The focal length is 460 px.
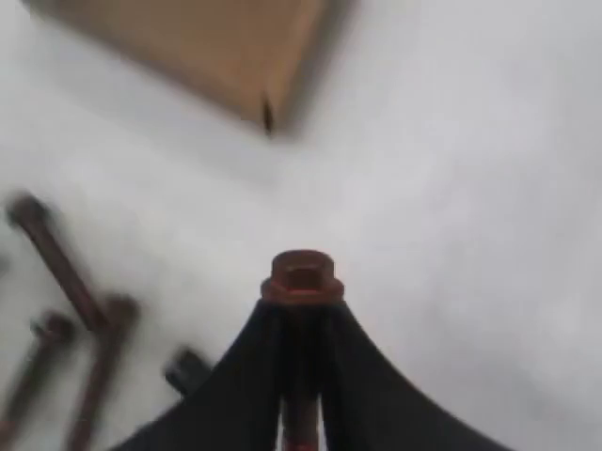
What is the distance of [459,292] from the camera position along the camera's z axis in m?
0.240

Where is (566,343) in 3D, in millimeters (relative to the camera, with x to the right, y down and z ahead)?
(135, 71, 237)

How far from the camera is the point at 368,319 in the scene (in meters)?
0.238

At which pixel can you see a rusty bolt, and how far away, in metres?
(301, 278), 0.106 metres

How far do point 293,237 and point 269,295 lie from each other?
13.5 centimetres

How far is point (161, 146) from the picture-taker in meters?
0.247

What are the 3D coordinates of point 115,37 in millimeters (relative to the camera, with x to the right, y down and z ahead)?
(-91, -83, 229)

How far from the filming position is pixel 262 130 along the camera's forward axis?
248mm

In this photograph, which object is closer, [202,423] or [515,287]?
[202,423]

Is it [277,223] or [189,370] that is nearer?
[189,370]

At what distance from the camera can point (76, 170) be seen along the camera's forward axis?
24.4cm

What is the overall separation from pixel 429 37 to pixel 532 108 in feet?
0.224

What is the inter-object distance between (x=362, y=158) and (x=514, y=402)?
145mm

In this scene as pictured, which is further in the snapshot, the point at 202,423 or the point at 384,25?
the point at 384,25

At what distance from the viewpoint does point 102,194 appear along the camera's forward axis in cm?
24.3

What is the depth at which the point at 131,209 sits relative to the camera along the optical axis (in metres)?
0.243

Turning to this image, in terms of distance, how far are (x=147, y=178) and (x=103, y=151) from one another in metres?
0.027

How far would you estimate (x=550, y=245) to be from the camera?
0.244m
